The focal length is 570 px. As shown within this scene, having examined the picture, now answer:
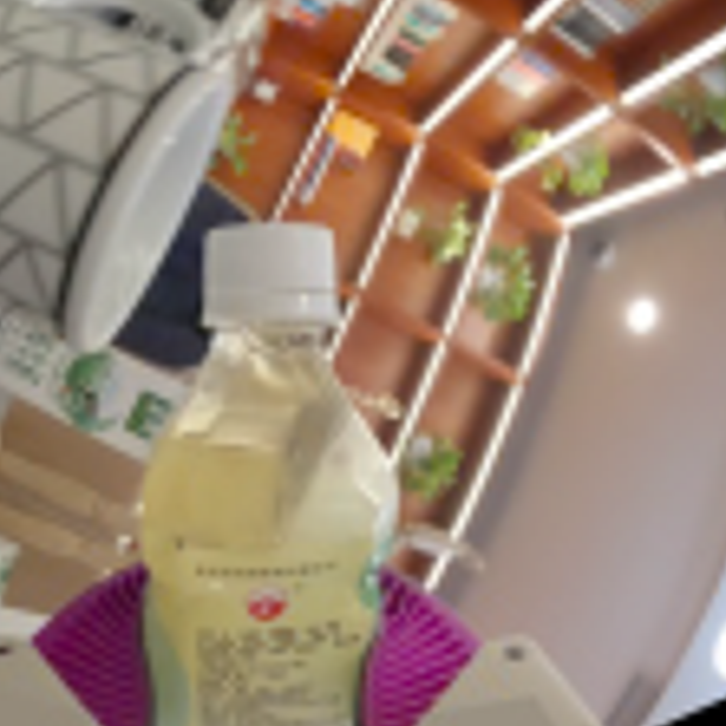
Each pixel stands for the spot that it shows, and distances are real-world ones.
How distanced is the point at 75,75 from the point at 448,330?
7.661 feet

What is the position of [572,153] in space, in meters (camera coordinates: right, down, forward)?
(0.909, -0.842, 2.165)

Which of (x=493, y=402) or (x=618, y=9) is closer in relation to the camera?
(x=618, y=9)

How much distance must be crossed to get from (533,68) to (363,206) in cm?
96.2

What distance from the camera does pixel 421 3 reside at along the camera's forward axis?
5.562ft

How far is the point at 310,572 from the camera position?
10.0 centimetres

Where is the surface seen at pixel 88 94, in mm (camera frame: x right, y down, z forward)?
(-50, -51, 91)

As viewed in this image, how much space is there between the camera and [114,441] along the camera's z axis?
0.300 m

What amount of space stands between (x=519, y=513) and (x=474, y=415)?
19.58 inches

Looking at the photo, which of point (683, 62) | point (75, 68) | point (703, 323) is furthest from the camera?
point (703, 323)

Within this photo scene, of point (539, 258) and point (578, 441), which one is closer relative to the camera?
point (578, 441)

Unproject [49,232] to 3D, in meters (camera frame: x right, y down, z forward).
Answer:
(-0.058, -0.024, 0.093)

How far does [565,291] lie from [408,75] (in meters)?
1.195

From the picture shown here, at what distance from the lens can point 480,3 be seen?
1535mm

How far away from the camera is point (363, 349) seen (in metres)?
2.398

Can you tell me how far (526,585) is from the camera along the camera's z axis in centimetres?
210.6

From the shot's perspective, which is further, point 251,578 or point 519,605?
point 519,605

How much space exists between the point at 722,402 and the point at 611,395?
0.556 meters

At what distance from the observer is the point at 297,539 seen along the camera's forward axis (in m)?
0.099

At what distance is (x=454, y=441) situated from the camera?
253.6 cm

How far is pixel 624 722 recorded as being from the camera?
1391mm

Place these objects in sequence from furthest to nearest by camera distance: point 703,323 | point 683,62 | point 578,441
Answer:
point 578,441 > point 703,323 > point 683,62

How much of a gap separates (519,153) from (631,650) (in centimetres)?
196.2
